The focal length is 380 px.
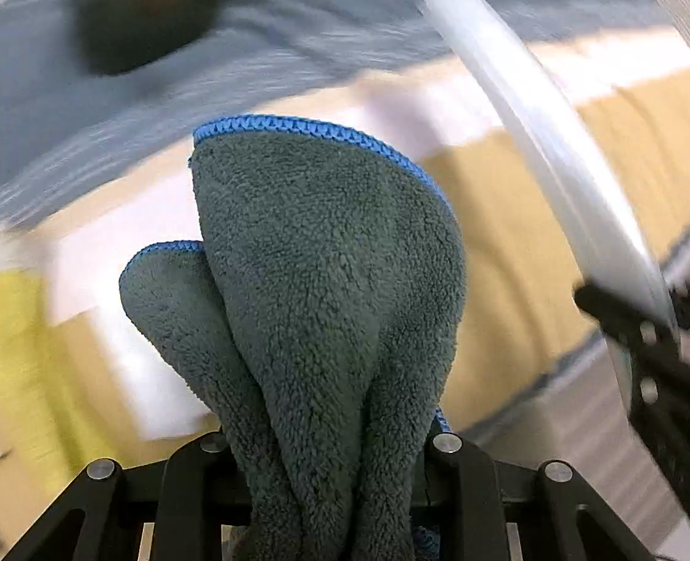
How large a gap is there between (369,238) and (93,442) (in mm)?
220

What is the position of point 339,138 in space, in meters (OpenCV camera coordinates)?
(-0.001, -0.033, 0.086)

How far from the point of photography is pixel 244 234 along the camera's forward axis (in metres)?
0.082

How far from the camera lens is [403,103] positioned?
24.6cm

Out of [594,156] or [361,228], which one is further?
[594,156]

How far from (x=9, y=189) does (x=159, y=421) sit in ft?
0.659

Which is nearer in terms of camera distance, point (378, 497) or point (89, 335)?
point (378, 497)

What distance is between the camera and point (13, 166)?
195 mm

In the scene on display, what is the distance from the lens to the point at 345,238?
8.2 centimetres

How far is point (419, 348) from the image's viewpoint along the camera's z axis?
82 millimetres

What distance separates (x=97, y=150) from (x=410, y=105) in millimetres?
219

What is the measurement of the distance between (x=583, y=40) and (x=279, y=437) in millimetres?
461

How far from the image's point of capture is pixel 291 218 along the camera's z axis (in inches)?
3.20

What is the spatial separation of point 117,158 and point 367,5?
22.5cm

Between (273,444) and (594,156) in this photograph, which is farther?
(594,156)

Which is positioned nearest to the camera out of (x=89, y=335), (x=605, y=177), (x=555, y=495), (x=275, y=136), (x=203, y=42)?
(x=555, y=495)

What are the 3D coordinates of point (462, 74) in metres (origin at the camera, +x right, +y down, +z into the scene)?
(0.094, -0.160, 0.259)

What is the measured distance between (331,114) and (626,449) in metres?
0.371

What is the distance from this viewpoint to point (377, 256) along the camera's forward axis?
84 millimetres

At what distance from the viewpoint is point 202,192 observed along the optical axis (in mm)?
87

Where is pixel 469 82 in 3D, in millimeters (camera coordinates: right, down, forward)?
(98, -153, 259)

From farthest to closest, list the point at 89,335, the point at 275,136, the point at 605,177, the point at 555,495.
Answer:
1. the point at 89,335
2. the point at 605,177
3. the point at 275,136
4. the point at 555,495

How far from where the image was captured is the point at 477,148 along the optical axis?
25.2 cm
